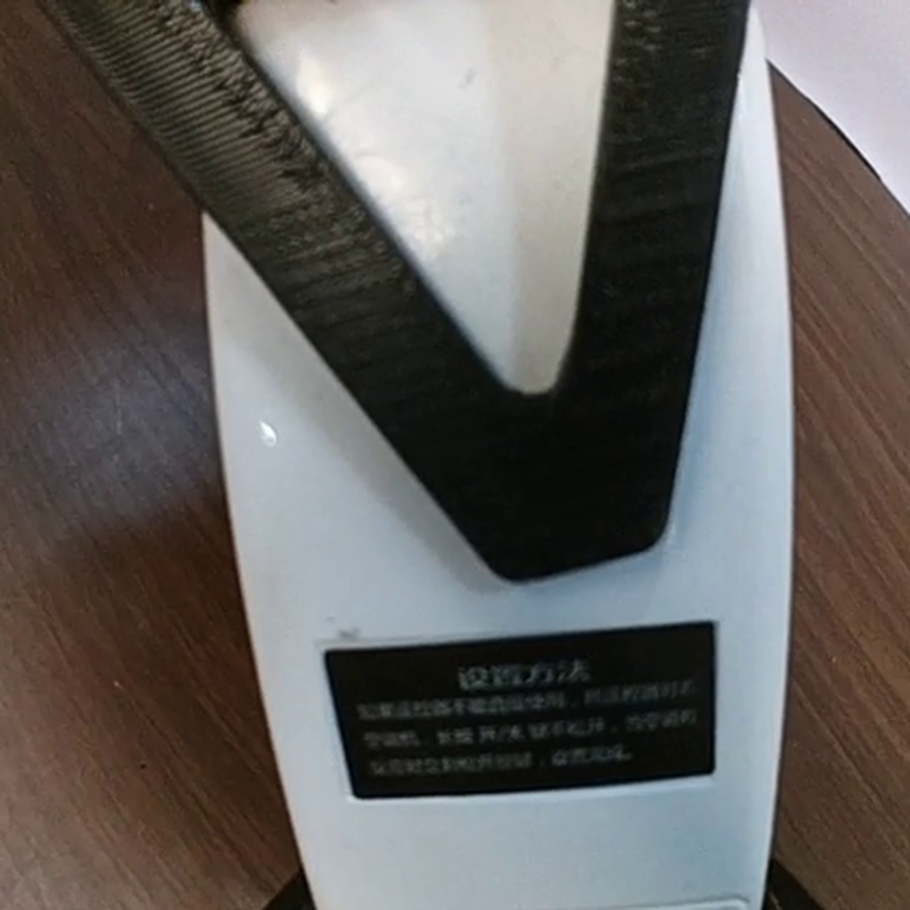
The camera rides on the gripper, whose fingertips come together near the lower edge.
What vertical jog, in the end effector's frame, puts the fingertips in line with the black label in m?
Should be 0.043 meters up.
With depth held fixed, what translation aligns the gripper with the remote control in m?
Just 0.002 meters left and 0.027 meters up.
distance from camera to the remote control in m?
0.070 meters from the camera.
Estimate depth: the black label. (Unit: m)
Its depth is about 0.067 meters.
